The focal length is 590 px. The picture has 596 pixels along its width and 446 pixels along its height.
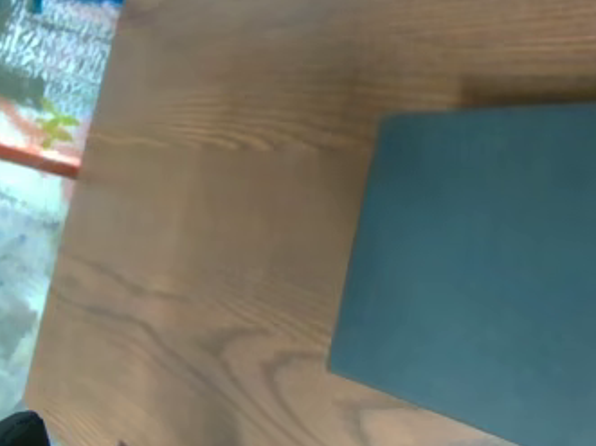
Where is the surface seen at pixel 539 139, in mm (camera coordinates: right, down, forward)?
(132, -46, 315)

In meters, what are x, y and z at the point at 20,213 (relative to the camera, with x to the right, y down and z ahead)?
(-0.458, -0.016, 0.989)

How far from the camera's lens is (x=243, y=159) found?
662 mm

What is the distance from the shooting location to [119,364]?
2.522ft

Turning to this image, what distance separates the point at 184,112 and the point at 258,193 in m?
0.217

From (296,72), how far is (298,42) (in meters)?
0.036

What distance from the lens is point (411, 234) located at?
36.6cm

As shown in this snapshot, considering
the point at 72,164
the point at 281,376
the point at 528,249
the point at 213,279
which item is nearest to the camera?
the point at 528,249

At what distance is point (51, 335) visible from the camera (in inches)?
37.33

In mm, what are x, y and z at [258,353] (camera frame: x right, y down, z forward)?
(-38, 129, 575)

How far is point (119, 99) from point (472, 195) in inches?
29.00

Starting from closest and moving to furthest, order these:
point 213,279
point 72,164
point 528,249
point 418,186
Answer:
1. point 528,249
2. point 418,186
3. point 213,279
4. point 72,164

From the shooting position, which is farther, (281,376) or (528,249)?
(281,376)

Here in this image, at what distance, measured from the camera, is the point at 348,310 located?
39.2cm

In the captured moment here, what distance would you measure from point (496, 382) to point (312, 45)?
42.0 centimetres

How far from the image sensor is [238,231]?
0.639 m

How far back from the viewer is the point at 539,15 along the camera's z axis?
0.426 meters

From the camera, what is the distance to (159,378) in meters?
0.693

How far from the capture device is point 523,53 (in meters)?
0.429

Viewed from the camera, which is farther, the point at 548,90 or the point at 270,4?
the point at 270,4

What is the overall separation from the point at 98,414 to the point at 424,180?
0.612 metres

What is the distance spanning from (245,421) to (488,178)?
35.9 cm

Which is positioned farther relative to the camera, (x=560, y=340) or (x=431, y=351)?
(x=431, y=351)
